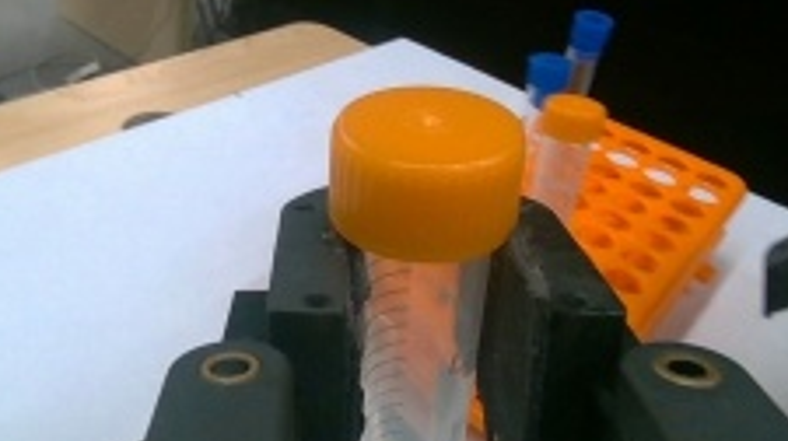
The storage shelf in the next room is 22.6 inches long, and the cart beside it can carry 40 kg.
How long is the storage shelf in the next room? The storage shelf is 22.6 inches long.
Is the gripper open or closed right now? The gripper is closed around a tube.
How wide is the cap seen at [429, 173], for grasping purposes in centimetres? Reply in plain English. Just about 2.2 centimetres.
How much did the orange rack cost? Can't tell from the photo.
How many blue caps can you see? Two blue caps.
